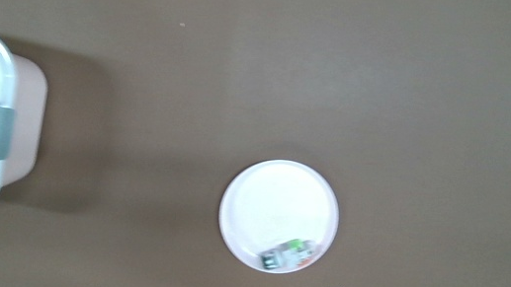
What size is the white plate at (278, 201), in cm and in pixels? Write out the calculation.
Physical size ≈ 18.8 cm
Edges: (219, 216), (338, 216)
Size in pixels = 338 − 219 = 119 px
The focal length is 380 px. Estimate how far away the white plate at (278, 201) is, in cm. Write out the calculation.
Distance from the camera = focal length × physical size / size in pixels = 380 × 18.8 / 119 = 60.0 cm
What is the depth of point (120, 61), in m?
0.596
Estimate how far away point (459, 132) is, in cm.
59.8
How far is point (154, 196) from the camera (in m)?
0.620
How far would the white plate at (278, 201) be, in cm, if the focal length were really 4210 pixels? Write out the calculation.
Distance from the camera = focal length × physical size / size in pixels = 4210 × 18.8 / 119 = 665.1 cm
